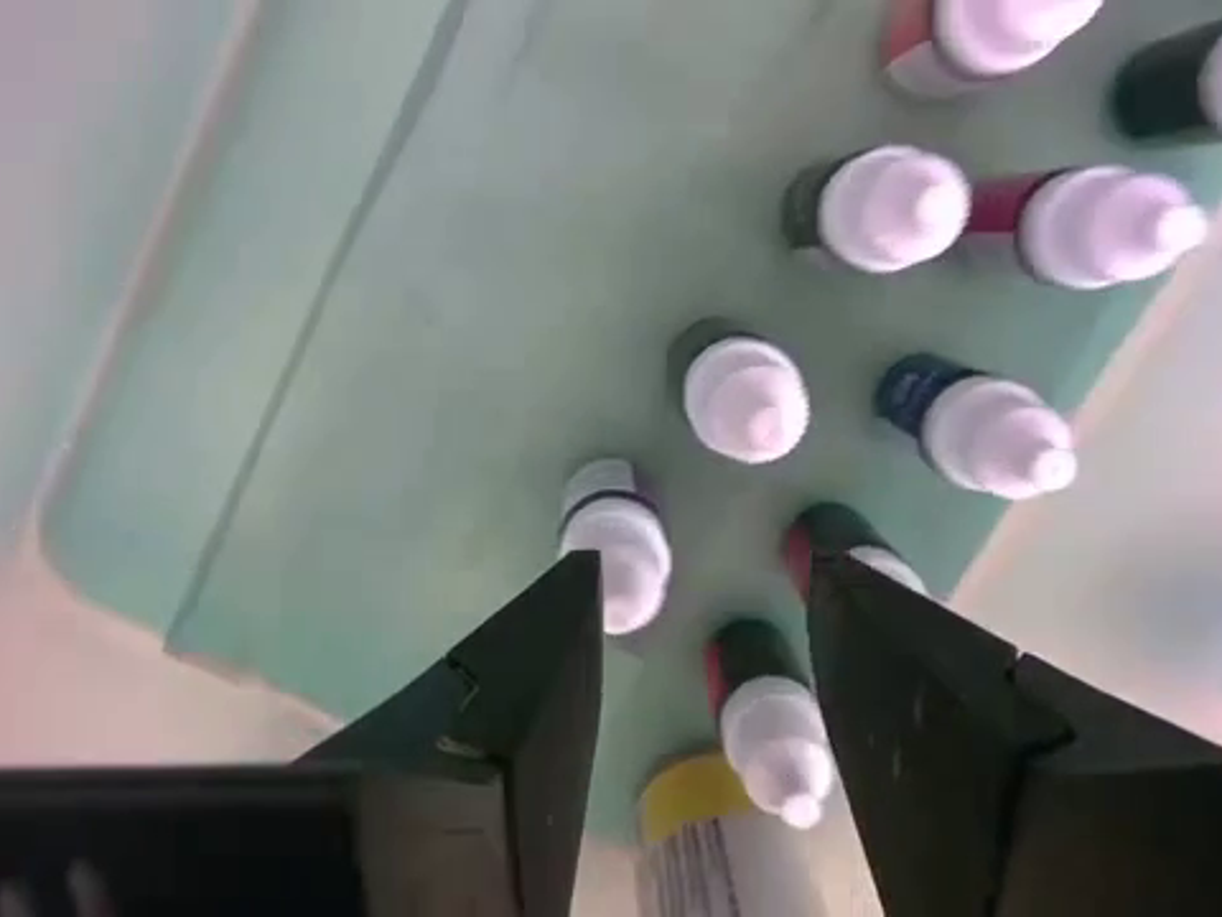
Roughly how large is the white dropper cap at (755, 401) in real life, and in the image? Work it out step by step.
Physical size ~ 1.9 cm
Opposite edges: (686, 401), (808, 401)
Size in the image = 808 - 686 = 122 px
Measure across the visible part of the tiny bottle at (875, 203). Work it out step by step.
Physical size ~ 1.7 cm
Opposite edges: (875, 149), (875, 271)
Size in the image = 271 - 149 = 122 px
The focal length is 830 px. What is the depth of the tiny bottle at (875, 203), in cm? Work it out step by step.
Depth = focal length * physical size / size in the image = 830 * 1.7 / 122 = 11.6 cm
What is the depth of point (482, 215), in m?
0.148
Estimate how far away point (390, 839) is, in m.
0.034
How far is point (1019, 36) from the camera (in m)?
0.109
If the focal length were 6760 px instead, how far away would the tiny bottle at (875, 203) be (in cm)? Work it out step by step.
Depth = focal length * physical size / size in the image = 6760 * 1.7 / 122 = 94.2 cm
